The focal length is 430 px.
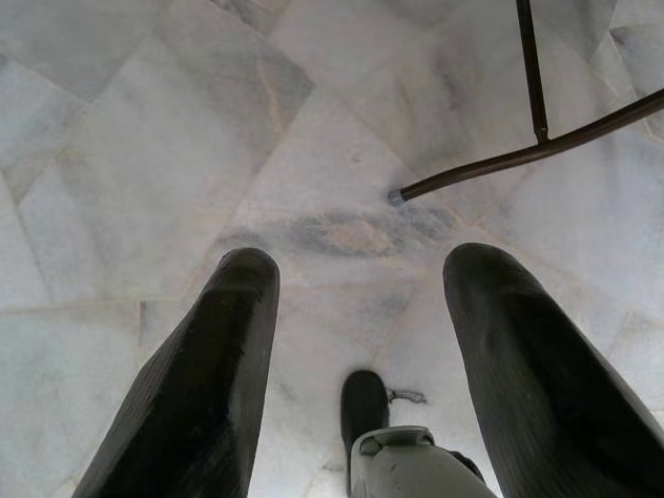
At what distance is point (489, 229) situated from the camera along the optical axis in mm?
656

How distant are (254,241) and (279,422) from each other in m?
0.270

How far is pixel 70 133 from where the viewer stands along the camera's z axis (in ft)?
2.323

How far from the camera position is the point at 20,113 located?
72.0 cm

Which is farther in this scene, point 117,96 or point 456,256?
point 117,96

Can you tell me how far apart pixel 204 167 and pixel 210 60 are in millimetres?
191

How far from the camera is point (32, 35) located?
76.5cm

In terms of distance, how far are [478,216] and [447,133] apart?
14.5 centimetres

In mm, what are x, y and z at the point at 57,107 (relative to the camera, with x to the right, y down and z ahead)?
(-467, -240, 720)

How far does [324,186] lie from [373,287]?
176 millimetres

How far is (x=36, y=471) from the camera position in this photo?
0.603 metres

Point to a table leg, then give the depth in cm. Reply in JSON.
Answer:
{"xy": [521, 156], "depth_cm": 53.2}

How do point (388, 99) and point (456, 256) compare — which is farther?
point (388, 99)

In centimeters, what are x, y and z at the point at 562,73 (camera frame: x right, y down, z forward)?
(38.8, -29.6, 70.7)

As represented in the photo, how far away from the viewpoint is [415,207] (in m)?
0.665

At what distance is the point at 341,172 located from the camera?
67.7 centimetres

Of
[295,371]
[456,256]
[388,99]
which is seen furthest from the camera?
[388,99]

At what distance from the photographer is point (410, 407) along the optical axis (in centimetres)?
60.8
